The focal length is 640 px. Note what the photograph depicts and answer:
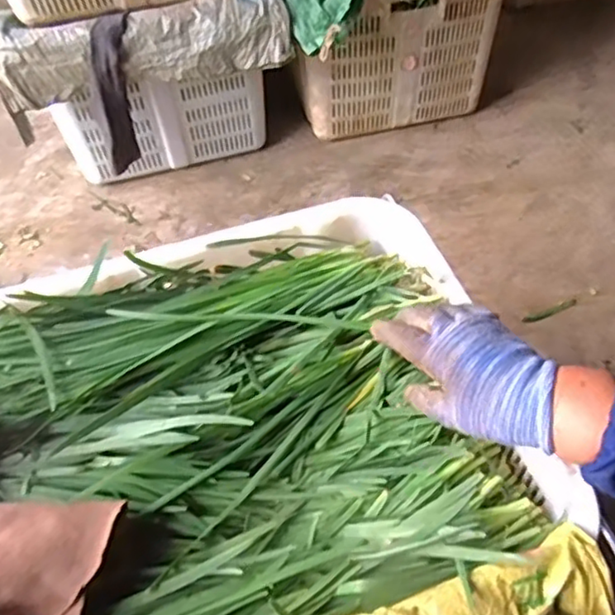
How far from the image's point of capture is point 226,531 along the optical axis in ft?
1.867

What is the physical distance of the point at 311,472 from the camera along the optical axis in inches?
23.85

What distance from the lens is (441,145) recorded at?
142.1 centimetres

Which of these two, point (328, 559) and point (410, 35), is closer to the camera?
point (328, 559)

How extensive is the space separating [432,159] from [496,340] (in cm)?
97.8

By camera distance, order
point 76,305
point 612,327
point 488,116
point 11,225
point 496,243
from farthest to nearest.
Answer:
point 488,116 > point 11,225 > point 496,243 > point 612,327 > point 76,305

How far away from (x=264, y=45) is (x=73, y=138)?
44.8cm

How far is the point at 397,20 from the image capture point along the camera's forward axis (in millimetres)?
1211

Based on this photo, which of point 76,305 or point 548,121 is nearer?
point 76,305

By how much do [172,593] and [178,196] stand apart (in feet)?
3.147

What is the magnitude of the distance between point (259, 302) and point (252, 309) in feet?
0.038

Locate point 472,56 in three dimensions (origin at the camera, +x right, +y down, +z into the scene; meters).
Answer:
(0.352, -0.535, 1.336)

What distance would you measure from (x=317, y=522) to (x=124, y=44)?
88.6cm

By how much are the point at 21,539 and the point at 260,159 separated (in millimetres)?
1051

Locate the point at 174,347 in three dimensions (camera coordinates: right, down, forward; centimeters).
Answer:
(-13.4, 4.0, 65.5)

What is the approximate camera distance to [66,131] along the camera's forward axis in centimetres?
129.0

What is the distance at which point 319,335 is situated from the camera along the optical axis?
2.239 ft

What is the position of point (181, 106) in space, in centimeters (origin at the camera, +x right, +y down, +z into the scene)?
(-25.0, -40.1, 127.5)

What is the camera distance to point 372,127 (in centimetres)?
143.3

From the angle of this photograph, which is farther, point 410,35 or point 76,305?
point 410,35

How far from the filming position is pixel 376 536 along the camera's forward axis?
54.7 cm

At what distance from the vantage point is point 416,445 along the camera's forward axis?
0.587 meters

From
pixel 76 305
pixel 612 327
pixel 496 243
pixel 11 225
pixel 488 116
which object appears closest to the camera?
pixel 76 305
